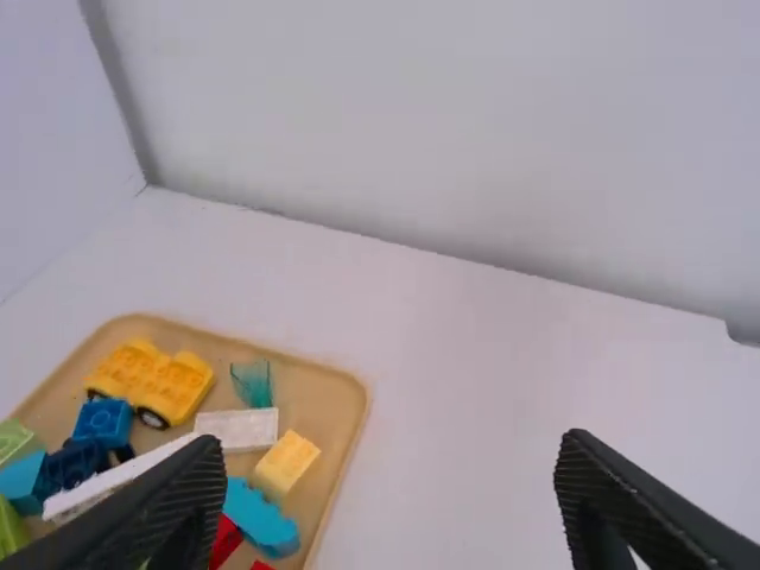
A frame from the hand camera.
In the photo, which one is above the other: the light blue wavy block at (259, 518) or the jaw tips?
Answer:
The jaw tips appear above the light blue wavy block at (259, 518) in the photo.
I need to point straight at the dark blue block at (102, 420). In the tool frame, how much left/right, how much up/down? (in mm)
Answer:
The sideways and vertical offset from the gripper's axis to the dark blue block at (102, 420) is 220 mm to the left and 172 mm down.
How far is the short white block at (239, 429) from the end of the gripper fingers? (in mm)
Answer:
Distance is 304 mm.
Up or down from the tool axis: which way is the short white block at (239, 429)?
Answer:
To aim directly at the short white block at (239, 429), the end effector must shift, in its own frame, down.
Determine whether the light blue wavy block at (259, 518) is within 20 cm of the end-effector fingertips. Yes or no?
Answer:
No.
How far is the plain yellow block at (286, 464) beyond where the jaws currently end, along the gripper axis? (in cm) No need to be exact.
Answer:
18 cm more.
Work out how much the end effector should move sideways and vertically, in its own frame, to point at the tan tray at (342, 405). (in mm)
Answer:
The in-plane displacement from the gripper axis to the tan tray at (342, 405) amounts to 41 mm to the left and 192 mm down.
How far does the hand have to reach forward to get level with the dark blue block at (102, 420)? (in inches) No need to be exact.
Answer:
8 in or so.
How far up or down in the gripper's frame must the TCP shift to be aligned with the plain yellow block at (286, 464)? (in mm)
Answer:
In the tool frame, the vertical correction needed to align with the plain yellow block at (286, 464) is 191 mm down.
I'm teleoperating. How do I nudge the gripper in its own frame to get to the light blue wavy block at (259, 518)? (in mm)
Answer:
The gripper should go 85 mm to the left, 192 mm down and 133 mm forward.
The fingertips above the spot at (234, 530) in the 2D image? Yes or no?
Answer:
Yes.
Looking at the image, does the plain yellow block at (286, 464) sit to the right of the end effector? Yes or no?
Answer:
No.
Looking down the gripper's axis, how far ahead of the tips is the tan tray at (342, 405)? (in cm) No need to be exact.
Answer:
24 cm from the fingertips.
